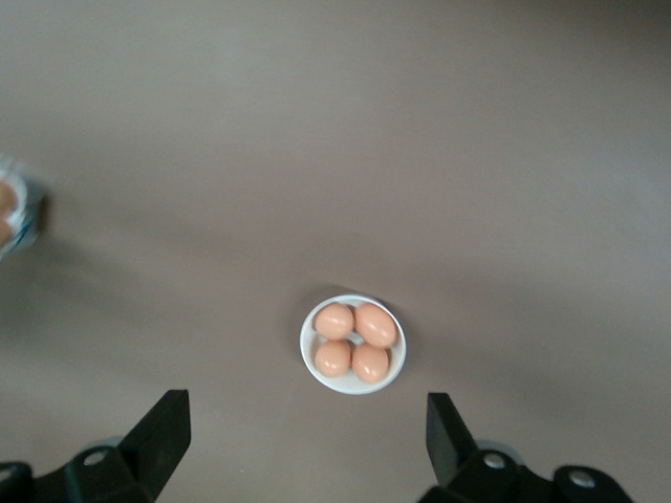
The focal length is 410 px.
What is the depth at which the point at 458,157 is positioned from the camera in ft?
1.44

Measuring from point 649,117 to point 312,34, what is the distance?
357 millimetres

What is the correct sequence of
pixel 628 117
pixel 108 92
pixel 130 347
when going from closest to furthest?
1. pixel 628 117
2. pixel 108 92
3. pixel 130 347

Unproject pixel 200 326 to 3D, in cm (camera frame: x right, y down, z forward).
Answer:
(-17.7, 9.5, 52.2)

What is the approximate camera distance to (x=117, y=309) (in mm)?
533

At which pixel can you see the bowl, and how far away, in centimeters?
(309,357), 46.5 centimeters

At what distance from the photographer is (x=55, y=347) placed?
1.832 feet

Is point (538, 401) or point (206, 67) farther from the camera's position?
point (538, 401)

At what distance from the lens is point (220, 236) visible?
49.4 centimetres

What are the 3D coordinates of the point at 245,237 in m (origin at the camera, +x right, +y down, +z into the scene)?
(-0.111, -0.019, 0.490)

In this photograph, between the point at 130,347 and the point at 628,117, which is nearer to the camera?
the point at 628,117

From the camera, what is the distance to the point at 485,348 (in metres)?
0.48

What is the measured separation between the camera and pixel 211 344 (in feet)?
1.73

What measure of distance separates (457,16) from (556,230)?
0.25 m

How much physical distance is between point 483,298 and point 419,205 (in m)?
0.13

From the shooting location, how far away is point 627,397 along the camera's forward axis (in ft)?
1.54

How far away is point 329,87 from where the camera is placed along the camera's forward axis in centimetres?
44.2

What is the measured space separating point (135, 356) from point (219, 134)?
31.8 centimetres
